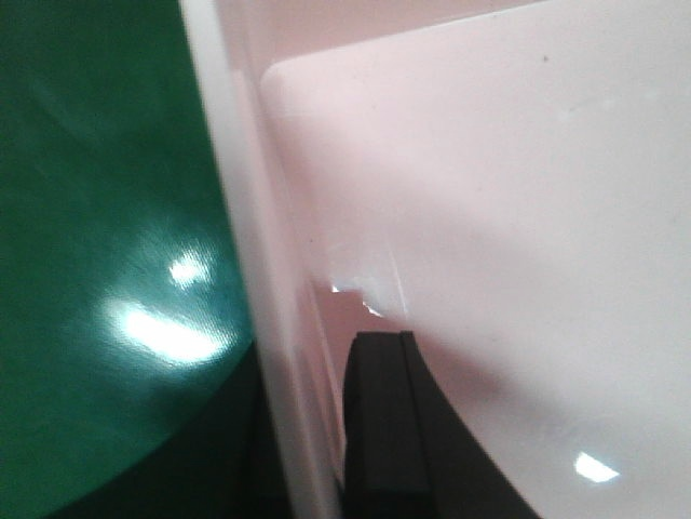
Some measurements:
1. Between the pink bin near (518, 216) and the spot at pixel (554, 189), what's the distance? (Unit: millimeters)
Approx. 18 mm
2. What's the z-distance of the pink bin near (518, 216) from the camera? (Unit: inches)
Approx. 7.3 in
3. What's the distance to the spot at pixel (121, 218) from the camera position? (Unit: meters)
Approx. 0.198 m
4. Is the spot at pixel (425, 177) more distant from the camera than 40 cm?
No
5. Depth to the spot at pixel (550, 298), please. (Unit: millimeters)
Approx. 178 mm
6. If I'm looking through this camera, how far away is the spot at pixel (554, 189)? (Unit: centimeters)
Approx. 19.0 cm
